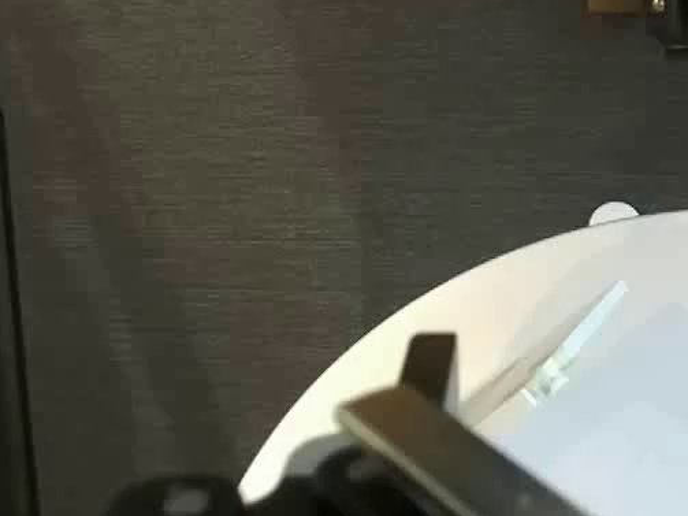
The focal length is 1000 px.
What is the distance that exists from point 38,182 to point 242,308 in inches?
17.72

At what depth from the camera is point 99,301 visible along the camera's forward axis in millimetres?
1920

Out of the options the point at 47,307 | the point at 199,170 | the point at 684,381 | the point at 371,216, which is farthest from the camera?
the point at 47,307

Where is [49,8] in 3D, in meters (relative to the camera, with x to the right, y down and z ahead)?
(-0.499, -0.437, 1.875)

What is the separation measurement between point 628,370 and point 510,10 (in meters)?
0.902

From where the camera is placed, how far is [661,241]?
28.75 inches

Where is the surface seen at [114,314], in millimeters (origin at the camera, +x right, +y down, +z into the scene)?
(-397, 99, 1912)

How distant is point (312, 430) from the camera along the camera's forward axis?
2.866ft

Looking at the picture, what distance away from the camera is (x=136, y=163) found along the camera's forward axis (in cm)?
184.9

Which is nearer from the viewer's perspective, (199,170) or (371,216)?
(371,216)

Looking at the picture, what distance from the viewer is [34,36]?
1.896m

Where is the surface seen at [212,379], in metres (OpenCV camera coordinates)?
(-0.220, 0.213, 1.844)

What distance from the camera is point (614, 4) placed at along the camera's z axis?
1393 millimetres

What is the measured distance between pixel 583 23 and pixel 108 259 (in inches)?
37.19

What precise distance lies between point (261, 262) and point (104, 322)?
13.32 inches

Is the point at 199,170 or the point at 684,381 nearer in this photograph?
the point at 684,381

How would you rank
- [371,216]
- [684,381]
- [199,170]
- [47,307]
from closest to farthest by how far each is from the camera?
[684,381] < [371,216] < [199,170] < [47,307]

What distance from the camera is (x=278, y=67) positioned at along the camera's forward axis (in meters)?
1.707

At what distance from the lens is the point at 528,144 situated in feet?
5.057

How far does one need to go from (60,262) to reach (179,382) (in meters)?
0.311

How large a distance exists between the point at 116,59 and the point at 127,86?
51 millimetres

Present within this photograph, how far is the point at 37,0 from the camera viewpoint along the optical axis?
1882 mm

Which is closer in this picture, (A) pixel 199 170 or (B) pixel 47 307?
(A) pixel 199 170
